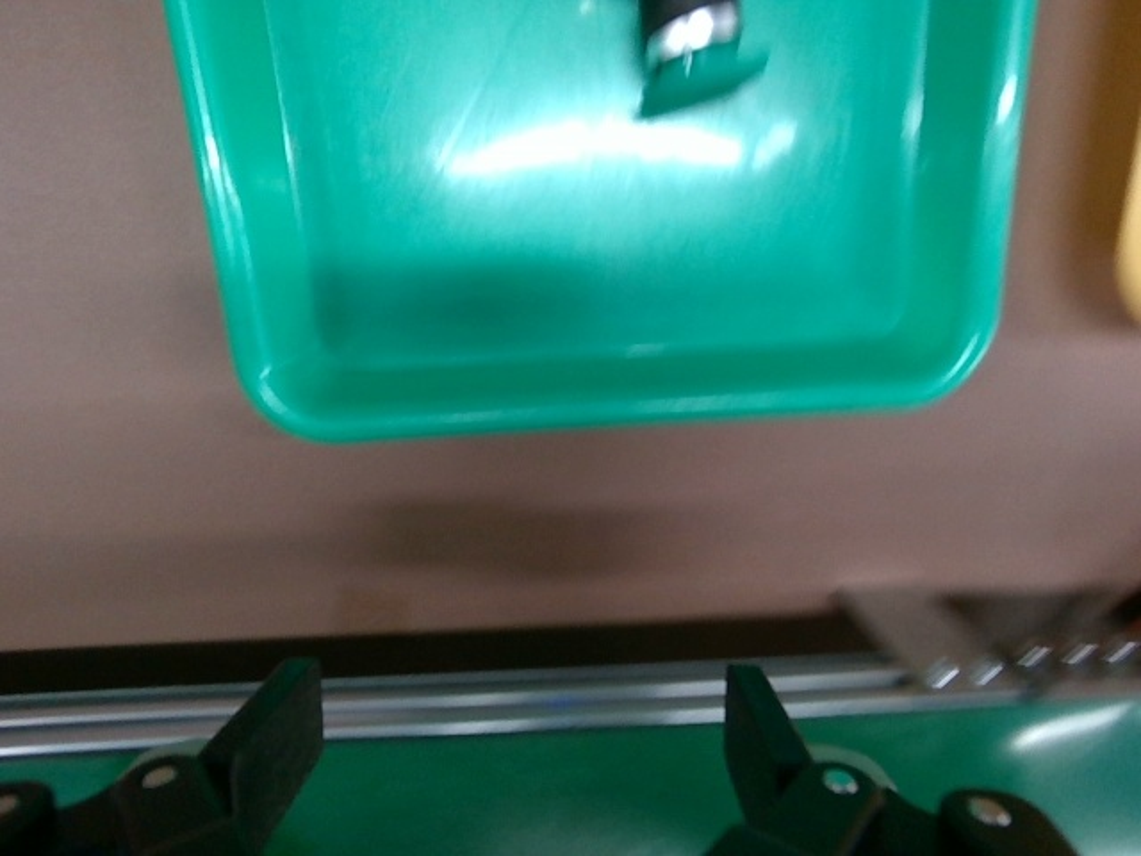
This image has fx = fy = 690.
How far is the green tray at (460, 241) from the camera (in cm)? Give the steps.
Actual span: about 25.1 cm
Edge pixels: (209, 220), (1008, 220)
Span in the image = 1008 - 209 = 799 px
Depth = focal length * actual span / span in the image = 690 * 25.1 / 799 = 21.7 cm
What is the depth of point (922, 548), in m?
0.28
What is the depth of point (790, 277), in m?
0.24
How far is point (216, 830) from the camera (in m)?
0.09
